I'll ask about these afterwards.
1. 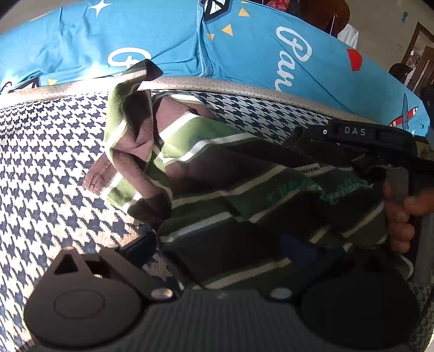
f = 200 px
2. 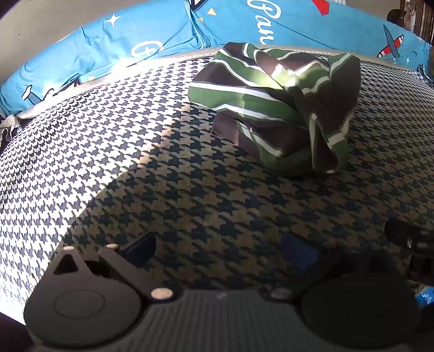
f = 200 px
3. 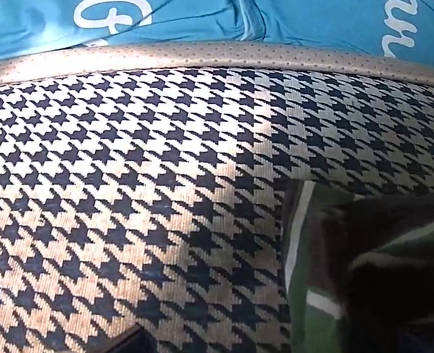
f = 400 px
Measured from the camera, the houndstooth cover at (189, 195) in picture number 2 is 0.176 m away.
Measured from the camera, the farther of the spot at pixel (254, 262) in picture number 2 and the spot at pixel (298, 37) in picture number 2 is the spot at pixel (298, 37) in picture number 2.
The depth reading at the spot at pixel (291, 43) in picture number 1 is 0.289 m.
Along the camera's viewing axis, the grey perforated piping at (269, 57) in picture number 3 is 0.354 m out.
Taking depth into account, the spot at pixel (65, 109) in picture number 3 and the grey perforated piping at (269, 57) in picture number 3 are 0.183 m apart.
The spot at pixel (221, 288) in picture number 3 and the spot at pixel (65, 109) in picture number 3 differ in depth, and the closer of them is the spot at pixel (221, 288) in picture number 3.
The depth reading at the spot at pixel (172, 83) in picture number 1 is 0.287 m.
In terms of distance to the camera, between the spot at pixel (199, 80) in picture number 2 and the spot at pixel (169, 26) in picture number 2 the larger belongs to the spot at pixel (169, 26) in picture number 2.
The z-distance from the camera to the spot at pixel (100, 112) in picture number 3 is 0.308 m.
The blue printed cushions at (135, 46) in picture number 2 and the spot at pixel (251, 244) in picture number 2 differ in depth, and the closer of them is the spot at pixel (251, 244) in picture number 2.
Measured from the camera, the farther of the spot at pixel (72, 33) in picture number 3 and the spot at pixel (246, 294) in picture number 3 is the spot at pixel (72, 33) in picture number 3.
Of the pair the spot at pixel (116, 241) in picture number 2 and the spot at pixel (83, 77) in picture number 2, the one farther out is the spot at pixel (83, 77) in picture number 2.
